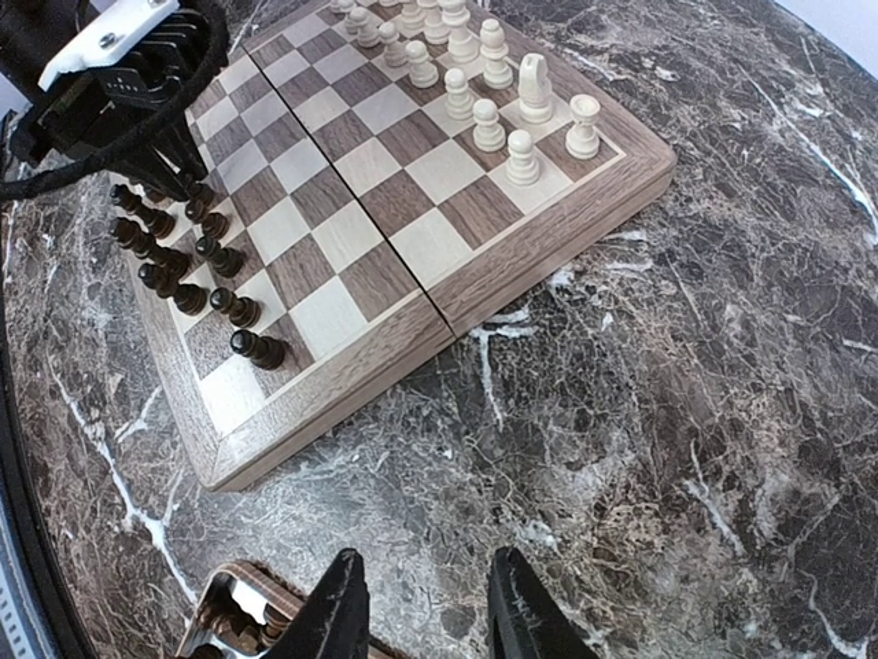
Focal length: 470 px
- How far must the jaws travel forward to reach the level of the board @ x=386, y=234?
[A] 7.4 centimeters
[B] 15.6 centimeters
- [B]
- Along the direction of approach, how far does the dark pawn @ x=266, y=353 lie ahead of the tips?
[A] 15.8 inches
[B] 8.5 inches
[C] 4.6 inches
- [C]
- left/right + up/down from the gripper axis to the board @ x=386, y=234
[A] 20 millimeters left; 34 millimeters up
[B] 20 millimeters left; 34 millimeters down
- [A]
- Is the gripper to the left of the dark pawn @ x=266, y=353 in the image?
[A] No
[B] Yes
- [A]
